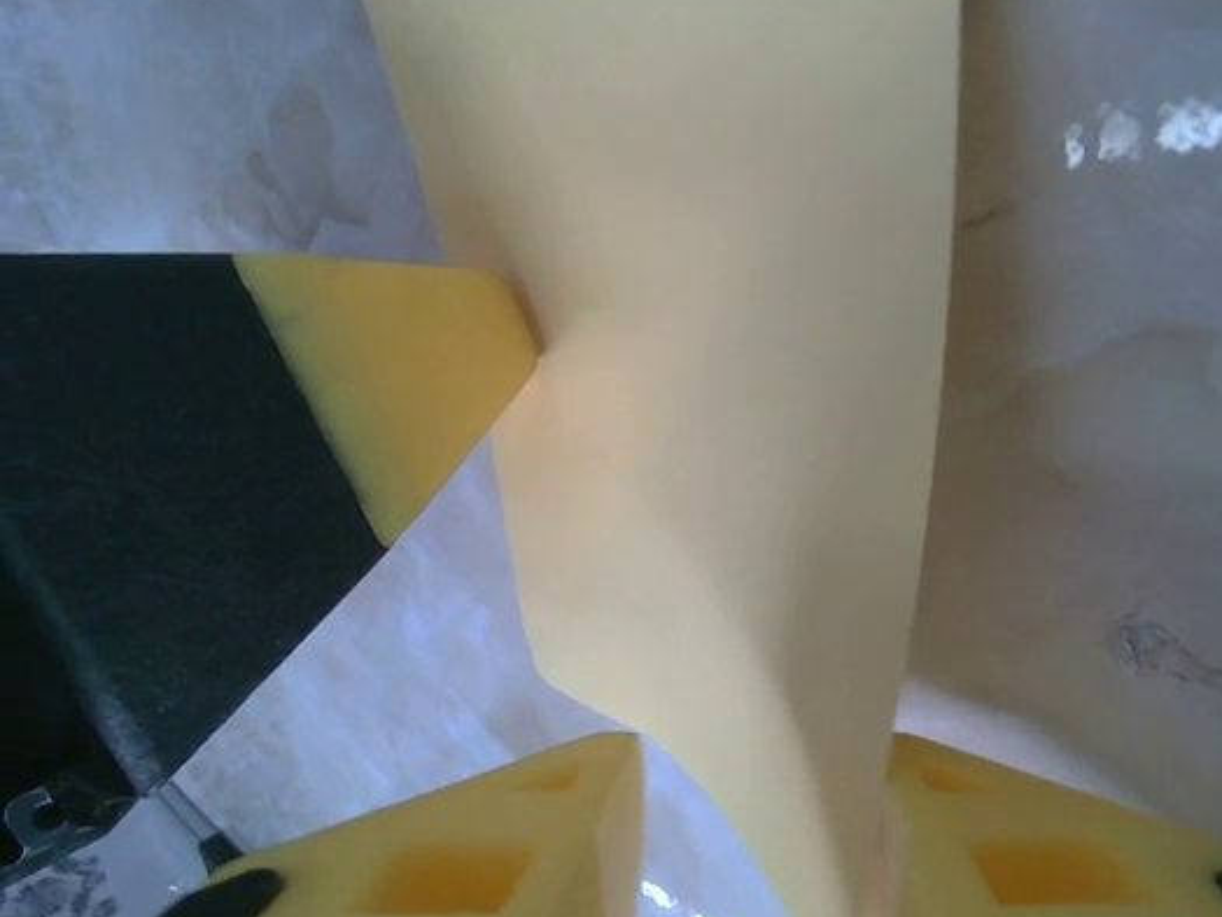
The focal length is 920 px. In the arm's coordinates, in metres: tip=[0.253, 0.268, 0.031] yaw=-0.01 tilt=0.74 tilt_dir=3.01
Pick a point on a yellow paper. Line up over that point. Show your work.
Yellow paper: pixel (677, 68)
Where the gripper would land: (862, 686)
Offset right in the image ≈ -0.024 m
Offset up in the image ≈ 0.068 m
Image right, in the arm's axes = (cos(yaw), sin(yaw)) = (cos(-0.01), sin(-0.01)) = (1.000, -0.010)
Image up, in the arm's axes = (-sin(yaw), cos(yaw)) = (0.010, 1.000)
Move = offset right × image right + offset up × image up = -0.024 × (1.000, -0.010) + 0.068 × (0.010, 1.000) = (-0.023, 0.068) m
Target = tip + move = (0.253, 0.268) + (-0.023, 0.068) = (0.230, 0.336) m
Distance to move = √((-0.023)² + 0.068²) = 0.072 m
Lined up already (within 0.02 m)? 0.072 ≥ 0.02, so no
